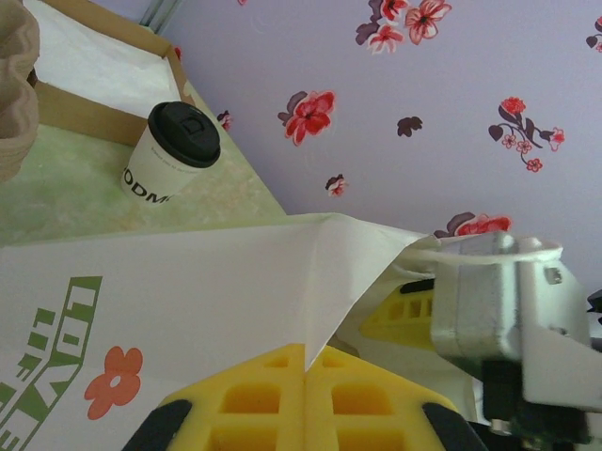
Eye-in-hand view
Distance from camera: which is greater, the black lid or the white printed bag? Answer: the black lid
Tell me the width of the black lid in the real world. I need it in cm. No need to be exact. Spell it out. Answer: nine centimetres
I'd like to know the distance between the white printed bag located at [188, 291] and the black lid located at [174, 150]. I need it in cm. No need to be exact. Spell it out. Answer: twenty-eight centimetres
